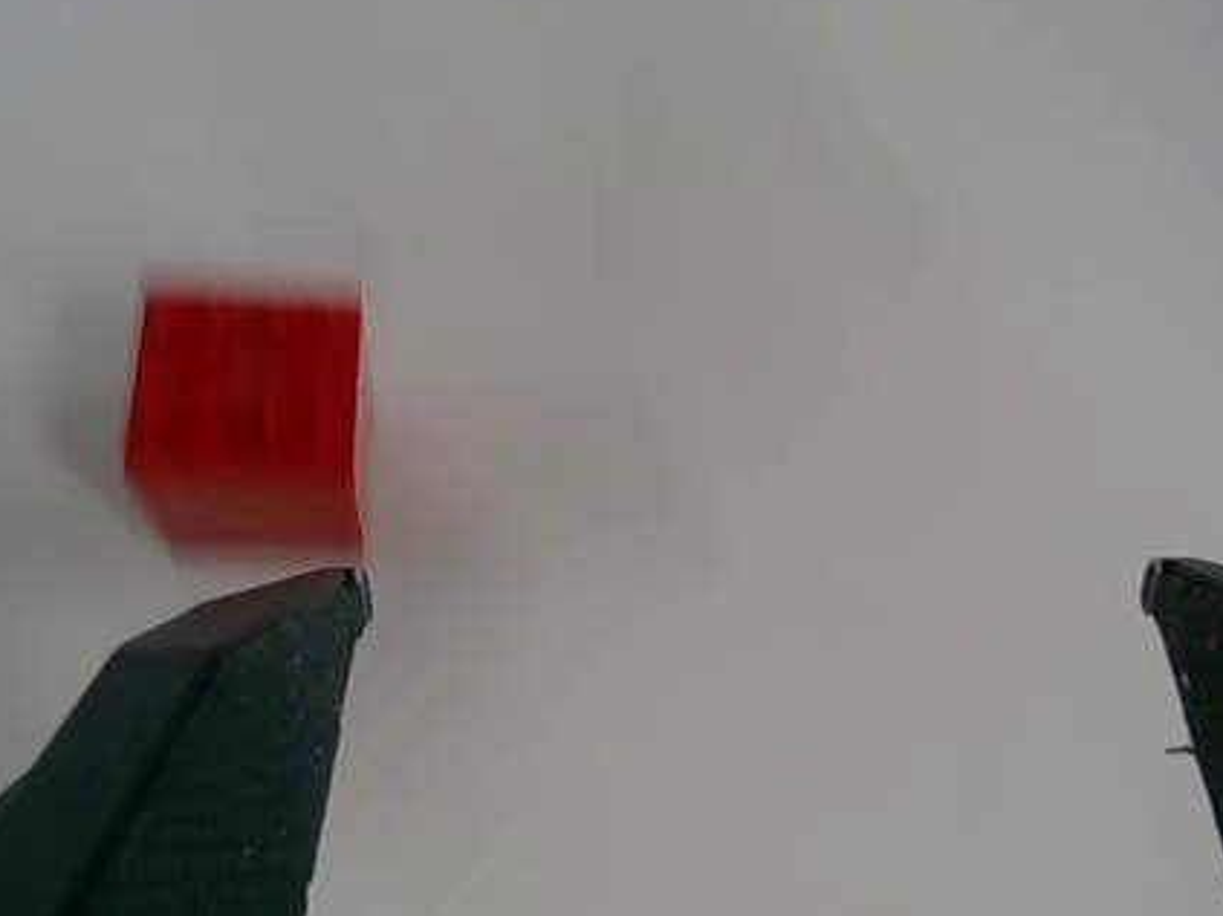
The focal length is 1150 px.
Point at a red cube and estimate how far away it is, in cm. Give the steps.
Position in the image: (241, 417)
Edge pixels: (128, 421), (360, 424)
Apparent size = √((360 - 128)² + (424 - 421)²) = 232 px
Physical size ≈ 3.4 cm
Depth = focal length · physical size / apparent size = 1150 · 3.4 / 232 = 16.9 cm
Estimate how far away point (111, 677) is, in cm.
7.3
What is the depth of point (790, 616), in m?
0.22
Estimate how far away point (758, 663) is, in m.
0.21
